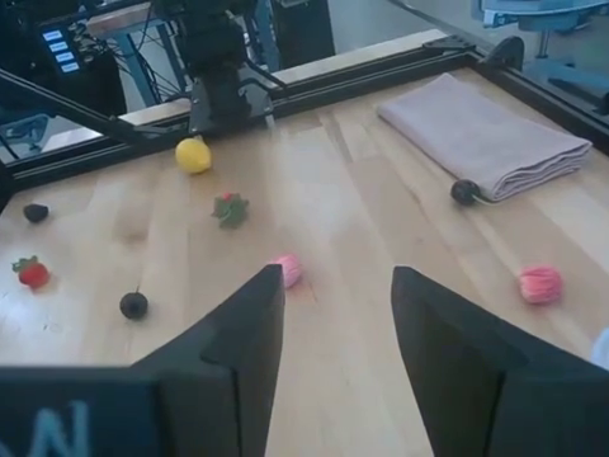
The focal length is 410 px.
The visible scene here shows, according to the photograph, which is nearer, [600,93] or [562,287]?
[562,287]

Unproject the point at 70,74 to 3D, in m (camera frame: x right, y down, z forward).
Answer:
(-1.042, -0.686, 1.800)

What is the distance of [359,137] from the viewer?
1.740ft

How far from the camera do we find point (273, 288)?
0.09 metres

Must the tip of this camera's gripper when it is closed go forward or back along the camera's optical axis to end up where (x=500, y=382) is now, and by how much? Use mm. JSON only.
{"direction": "back", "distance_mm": 51}

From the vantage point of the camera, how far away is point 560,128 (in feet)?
1.50

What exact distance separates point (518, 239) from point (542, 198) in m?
0.06

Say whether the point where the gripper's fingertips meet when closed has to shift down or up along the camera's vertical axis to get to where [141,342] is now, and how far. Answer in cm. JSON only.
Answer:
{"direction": "down", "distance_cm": 7.8}

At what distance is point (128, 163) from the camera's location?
24.20 inches

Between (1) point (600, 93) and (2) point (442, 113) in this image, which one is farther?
(1) point (600, 93)

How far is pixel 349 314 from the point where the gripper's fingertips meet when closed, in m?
0.23

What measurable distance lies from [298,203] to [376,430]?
0.25 meters

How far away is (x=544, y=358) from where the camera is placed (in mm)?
63

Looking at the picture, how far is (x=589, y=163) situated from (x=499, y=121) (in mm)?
105

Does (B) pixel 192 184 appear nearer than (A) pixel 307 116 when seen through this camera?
Yes

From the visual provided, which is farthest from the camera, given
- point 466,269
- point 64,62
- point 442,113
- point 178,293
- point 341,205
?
point 64,62

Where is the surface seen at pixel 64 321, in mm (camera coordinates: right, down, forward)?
(-228, 88, 384)

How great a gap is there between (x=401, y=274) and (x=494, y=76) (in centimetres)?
55.9

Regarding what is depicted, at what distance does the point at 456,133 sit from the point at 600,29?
8.720 feet

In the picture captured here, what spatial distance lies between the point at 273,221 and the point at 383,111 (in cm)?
23.0

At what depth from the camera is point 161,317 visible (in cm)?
36.3

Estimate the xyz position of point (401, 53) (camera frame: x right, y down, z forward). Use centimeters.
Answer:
(15.4, -27.8, 65.5)

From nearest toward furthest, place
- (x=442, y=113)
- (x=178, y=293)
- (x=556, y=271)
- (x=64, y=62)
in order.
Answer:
(x=556, y=271)
(x=178, y=293)
(x=442, y=113)
(x=64, y=62)

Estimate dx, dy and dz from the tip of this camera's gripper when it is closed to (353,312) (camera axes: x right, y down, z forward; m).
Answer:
(0.030, 0.048, 0.218)

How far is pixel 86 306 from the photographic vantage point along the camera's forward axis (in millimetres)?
392

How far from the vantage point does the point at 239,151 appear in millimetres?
567

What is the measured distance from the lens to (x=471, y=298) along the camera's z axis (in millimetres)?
317
